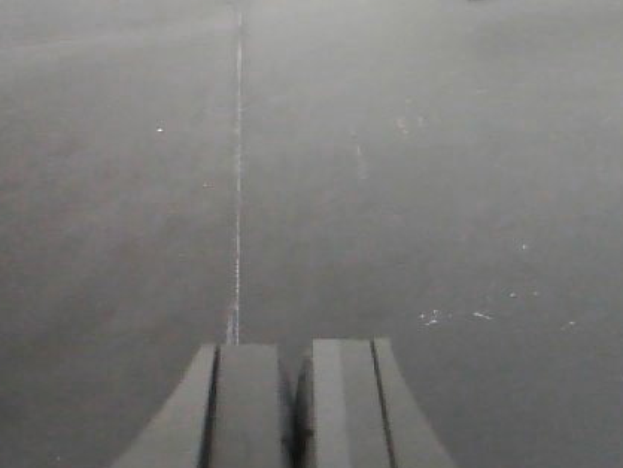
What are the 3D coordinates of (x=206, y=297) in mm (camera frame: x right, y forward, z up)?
(-47, 330, -28)

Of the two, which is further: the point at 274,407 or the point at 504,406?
the point at 504,406

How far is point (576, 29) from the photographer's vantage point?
1.636 feet

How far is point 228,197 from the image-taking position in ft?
1.279

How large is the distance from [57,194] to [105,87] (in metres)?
0.135

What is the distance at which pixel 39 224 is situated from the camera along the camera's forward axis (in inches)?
15.36

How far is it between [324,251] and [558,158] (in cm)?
13.5

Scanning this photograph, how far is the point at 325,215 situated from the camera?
368 millimetres

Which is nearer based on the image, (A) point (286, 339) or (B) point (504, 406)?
(B) point (504, 406)

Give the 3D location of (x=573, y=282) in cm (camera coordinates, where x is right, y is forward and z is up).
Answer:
(11.0, 31.2, -2.0)

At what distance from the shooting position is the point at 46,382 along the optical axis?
0.983ft

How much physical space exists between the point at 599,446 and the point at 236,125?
11.06 inches

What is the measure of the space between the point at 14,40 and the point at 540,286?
49.1 cm

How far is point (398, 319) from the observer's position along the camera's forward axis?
306 mm

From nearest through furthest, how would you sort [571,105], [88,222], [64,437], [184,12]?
[64,437]
[88,222]
[571,105]
[184,12]

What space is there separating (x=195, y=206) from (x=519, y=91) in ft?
0.679

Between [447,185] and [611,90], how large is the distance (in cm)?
13.2

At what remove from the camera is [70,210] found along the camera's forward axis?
397 millimetres

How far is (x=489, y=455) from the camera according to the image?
0.829 feet

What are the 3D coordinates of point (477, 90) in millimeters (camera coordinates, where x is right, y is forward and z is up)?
(102, 450, 89)

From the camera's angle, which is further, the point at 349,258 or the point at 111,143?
the point at 111,143

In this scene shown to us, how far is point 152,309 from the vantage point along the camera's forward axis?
32.7cm

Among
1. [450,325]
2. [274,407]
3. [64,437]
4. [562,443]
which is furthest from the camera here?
[450,325]
